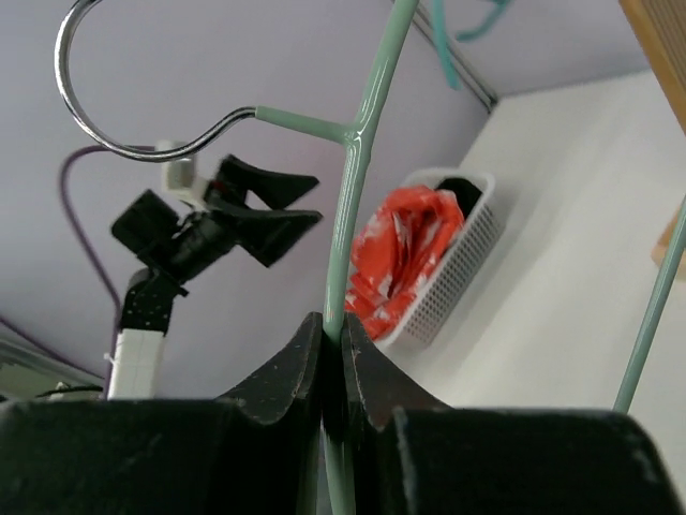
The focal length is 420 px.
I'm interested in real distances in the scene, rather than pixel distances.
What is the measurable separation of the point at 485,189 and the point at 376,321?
29.0 cm

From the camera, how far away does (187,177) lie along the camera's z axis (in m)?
0.455

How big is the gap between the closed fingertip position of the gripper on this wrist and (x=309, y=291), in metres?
0.828

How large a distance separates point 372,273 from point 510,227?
0.258 metres

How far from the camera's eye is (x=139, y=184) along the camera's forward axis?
0.783m

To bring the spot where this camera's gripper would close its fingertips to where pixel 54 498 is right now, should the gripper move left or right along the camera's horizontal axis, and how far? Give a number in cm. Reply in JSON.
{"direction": "left", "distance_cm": 1.7}

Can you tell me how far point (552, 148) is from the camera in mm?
768

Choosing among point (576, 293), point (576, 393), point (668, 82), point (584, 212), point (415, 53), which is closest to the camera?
point (668, 82)

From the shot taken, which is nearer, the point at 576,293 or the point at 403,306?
the point at 576,293

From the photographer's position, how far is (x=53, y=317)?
0.772 m

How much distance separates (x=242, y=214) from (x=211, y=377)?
58.9cm

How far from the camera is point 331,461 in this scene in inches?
4.77

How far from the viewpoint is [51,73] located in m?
0.699

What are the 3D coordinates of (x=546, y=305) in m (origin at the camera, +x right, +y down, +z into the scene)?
(0.295, 0.064, 0.607)

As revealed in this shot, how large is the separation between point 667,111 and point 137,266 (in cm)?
93.6

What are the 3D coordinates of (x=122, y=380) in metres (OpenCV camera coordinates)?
(-0.275, 0.149, 0.521)

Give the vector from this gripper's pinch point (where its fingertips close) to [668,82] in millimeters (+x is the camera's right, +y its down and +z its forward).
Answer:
(307, -187, 238)

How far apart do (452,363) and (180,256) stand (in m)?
0.446

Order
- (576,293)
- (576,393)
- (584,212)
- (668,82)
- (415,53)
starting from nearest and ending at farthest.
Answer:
(668,82) < (576,393) < (576,293) < (584,212) < (415,53)

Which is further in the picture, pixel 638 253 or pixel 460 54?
pixel 460 54

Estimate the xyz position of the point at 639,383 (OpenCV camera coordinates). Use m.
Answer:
(0.331, 0.137, 0.463)

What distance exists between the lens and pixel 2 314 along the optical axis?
29.07 inches

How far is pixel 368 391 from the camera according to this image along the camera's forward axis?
0.263 feet

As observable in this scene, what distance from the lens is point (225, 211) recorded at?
0.442 meters

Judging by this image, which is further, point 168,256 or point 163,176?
point 168,256

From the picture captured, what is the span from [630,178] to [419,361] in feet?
1.420

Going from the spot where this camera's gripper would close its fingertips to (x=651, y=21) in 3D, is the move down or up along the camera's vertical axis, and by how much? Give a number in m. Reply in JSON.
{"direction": "up", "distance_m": 0.222}
